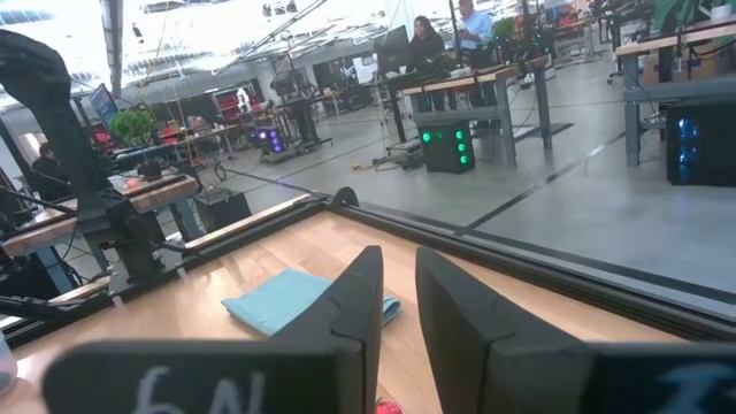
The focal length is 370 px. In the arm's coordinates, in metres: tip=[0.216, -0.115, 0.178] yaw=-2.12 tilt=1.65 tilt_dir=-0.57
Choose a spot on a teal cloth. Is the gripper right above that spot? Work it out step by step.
Teal cloth: pixel (267, 308)
Where the gripper would land: below the picture
Error right in the picture ~ -0.187 m
Error up in the picture ~ 0.315 m
Picture right, in the arm's axes = (cos(yaw), sin(yaw)) = (cos(-2.12), sin(-2.12)) = (-0.522, -0.853)
Picture up, in the arm's axes = (-sin(yaw), cos(yaw)) = (0.853, -0.522)
Move = error right * picture right + error up * picture up = -0.187 * (-0.522, -0.853) + 0.315 * (0.853, -0.522) = (0.366, -0.005) m
Target = tip + move = (0.216, -0.115) + (0.366, -0.005) = (0.582, -0.120) m
Distance to move = sqrt(0.366**2 + (-0.005)**2) = 0.366 m
Lined up (within 0.02 m)? 0.366 >= 0.02, so no
